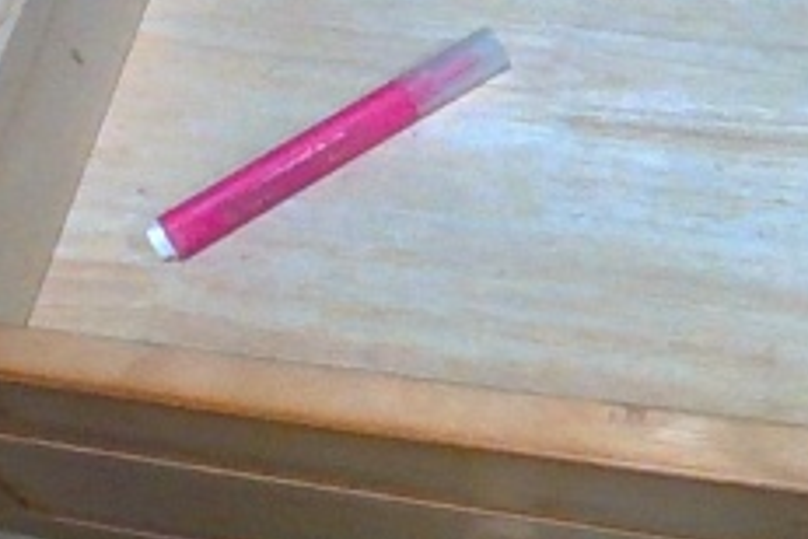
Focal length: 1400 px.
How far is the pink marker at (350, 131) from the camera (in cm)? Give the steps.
Real size ≈ 12.7 cm
Endpoints: (156, 247), (499, 43)
Apparent size = sqrt((499 - 156)^2 + (247 - 43)^2) = 399 px
Distance from the camera = focal length * real size / apparent size = 1400 * 12.7 / 399 = 44.6 cm
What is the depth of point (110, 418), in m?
0.320
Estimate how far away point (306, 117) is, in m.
0.461
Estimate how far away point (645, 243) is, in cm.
41.0
